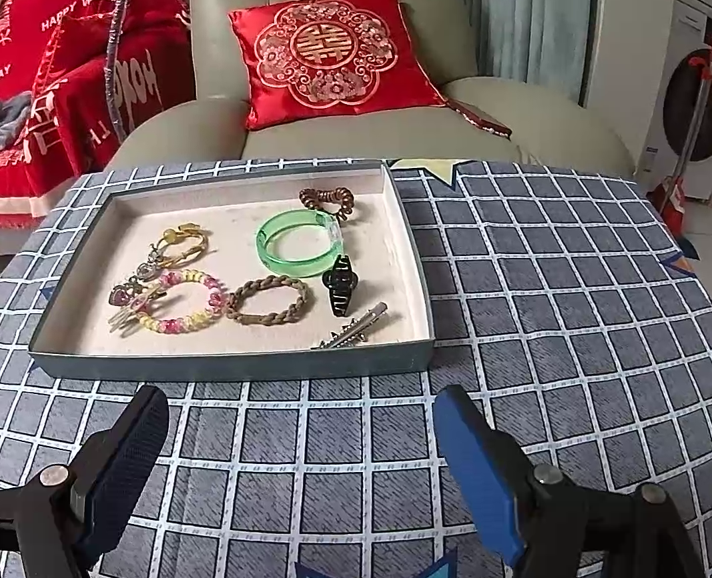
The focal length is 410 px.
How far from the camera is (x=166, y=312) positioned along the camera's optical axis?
29.7 centimetres

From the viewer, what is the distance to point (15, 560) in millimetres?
151

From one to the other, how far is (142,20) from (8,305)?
1.224m

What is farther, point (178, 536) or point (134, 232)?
point (134, 232)

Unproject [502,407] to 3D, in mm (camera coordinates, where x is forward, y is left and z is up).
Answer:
(248, -97, -75)

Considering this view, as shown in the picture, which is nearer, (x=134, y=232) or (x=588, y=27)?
(x=134, y=232)

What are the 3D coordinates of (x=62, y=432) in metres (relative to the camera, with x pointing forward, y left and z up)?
(0.224, 0.204, -0.104)

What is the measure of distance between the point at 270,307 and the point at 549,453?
0.220 m

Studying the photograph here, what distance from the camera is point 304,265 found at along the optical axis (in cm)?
31.4

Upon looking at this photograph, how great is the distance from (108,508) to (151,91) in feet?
4.068

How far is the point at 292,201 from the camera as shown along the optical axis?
39.7cm

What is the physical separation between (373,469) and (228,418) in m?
0.096

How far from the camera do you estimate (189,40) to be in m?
1.135

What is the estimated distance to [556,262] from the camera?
0.339 m

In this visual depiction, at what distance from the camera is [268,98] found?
76.1cm

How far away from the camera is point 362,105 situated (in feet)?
2.510

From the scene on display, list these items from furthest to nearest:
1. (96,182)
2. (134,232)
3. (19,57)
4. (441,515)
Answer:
(19,57) → (96,182) → (134,232) → (441,515)

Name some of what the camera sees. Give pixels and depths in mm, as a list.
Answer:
- shallow tray [230,363]: 241 mm
- red cushion [330,55]: 760 mm
